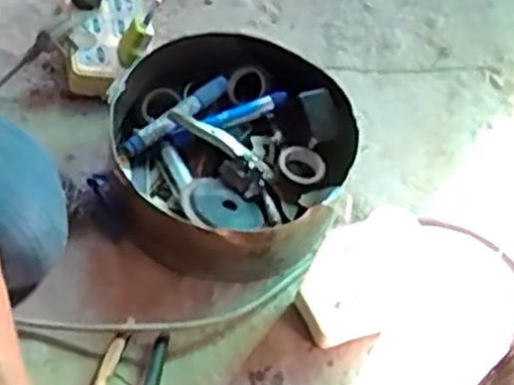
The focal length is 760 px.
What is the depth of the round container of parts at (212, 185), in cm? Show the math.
Endpoints: (108, 143), (359, 143)
Physical span ≈ 25.4 cm
Span in the image = 359 - 108 = 251 px
Depth = focal length · physical span / span in the image = 760 · 25.4 / 251 = 76.9 cm
